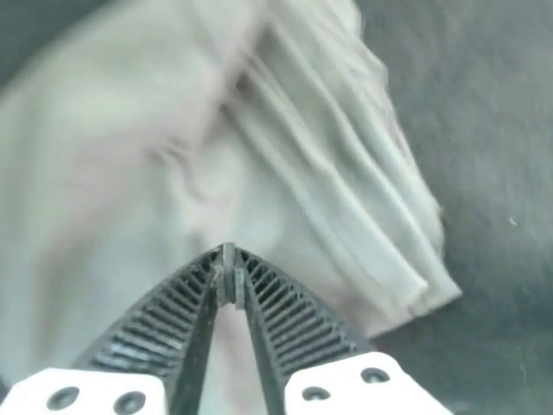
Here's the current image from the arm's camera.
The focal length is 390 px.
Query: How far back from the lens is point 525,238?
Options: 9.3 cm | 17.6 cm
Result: 17.6 cm
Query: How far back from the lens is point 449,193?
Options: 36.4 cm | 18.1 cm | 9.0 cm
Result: 18.1 cm
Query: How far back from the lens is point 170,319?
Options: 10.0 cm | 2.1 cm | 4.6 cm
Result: 10.0 cm
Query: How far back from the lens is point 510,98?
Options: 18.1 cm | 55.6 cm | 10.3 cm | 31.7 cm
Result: 18.1 cm
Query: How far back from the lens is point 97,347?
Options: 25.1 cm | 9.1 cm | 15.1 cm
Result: 9.1 cm
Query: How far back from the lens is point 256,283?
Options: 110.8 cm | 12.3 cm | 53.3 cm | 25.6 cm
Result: 12.3 cm
